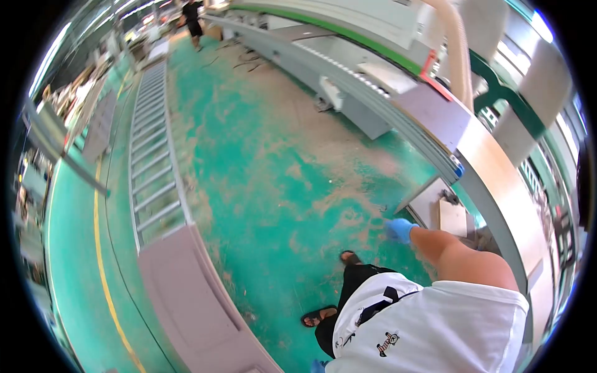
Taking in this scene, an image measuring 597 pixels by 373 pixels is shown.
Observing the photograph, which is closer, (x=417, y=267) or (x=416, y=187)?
(x=417, y=267)

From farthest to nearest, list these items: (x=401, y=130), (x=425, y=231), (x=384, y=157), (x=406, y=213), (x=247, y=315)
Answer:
(x=384, y=157) > (x=406, y=213) > (x=247, y=315) > (x=401, y=130) > (x=425, y=231)

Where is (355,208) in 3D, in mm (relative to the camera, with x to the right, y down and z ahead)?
(444, 201, 1522)

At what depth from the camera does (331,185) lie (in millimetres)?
1612

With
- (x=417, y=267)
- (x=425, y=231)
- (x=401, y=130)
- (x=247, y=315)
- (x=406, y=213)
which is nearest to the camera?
(x=425, y=231)

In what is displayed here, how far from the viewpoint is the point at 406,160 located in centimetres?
172.6

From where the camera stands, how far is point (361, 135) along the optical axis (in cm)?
184.5

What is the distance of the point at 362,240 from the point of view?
141.2 centimetres

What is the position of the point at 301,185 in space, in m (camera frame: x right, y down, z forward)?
(-0.001, 0.011, 1.593)

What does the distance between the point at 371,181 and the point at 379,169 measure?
0.181m

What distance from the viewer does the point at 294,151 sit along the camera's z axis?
5.882 feet

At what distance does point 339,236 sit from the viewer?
1.412 meters

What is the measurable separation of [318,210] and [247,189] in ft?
2.016

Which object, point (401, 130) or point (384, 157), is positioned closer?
point (401, 130)

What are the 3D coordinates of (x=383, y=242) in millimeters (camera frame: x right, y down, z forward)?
(660, 474, 1389)

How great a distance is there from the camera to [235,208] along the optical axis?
58.63 inches

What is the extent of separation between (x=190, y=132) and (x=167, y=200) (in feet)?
2.740

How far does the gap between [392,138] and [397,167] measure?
0.319 meters

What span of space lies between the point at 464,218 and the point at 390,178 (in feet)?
2.693

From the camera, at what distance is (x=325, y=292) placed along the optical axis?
1.207m

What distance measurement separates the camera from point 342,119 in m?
1.931

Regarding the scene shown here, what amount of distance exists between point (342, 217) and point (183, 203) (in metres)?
1.219
